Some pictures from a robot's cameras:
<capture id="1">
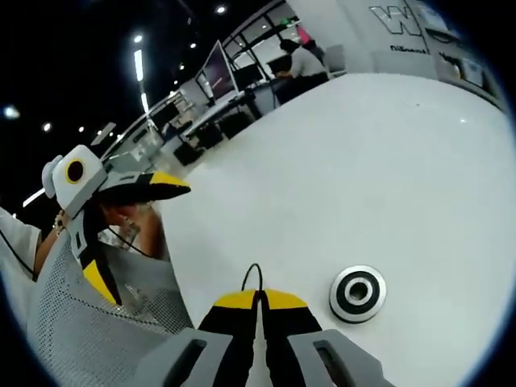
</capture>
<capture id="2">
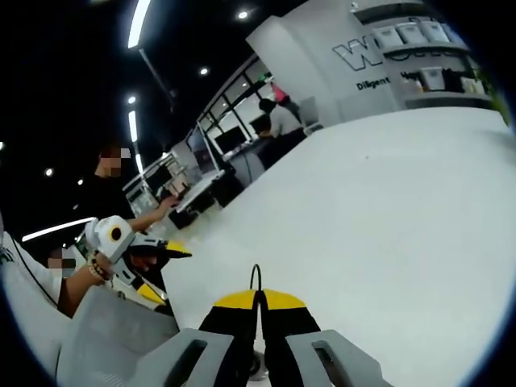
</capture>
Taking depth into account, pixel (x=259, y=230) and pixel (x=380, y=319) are 31.4 centimetres apart.
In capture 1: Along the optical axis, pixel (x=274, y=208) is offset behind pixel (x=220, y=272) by 3.2 centimetres.
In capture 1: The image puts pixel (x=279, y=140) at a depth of 34.8 centimetres.
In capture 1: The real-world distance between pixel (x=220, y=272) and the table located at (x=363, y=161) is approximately 22.8 centimetres.
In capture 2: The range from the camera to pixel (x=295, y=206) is 39.8 centimetres.
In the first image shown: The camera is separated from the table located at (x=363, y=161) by 19.3 centimetres.
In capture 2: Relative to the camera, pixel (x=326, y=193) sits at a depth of 37.2 centimetres.
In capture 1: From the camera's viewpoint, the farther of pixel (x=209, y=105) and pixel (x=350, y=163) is pixel (x=209, y=105).
